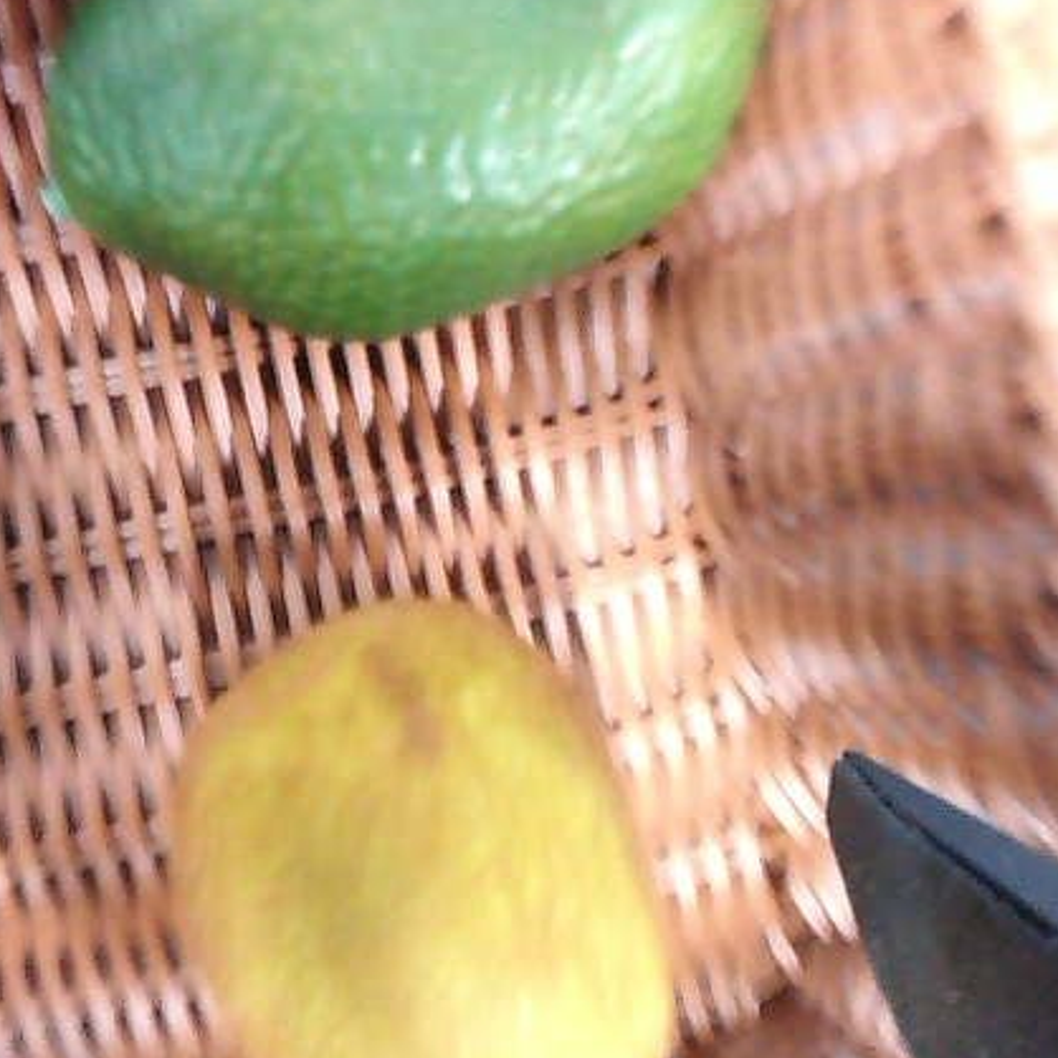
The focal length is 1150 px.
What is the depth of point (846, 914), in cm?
16.5
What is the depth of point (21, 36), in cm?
16.8
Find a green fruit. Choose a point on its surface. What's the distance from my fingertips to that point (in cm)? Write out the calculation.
Where the fingertips would meet: pixel (417, 791), depth: about 12.3 cm
Green fruit: pixel (365, 120), depth: about 12.2 cm
Ahead = object depth - fingertip depth = 12.2 - 12.3 = -0.1 cm
Right of the fingertips: about -0.6 cm
Down from the fingertips: about -7.1 cm
Distance = sqrt(ahead^2 + right^2 + down^2) = sqrt((-0.1)^2 + (-0.6)^2 + (-7.1)^2) = 7.1 cm
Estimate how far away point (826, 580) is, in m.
0.151
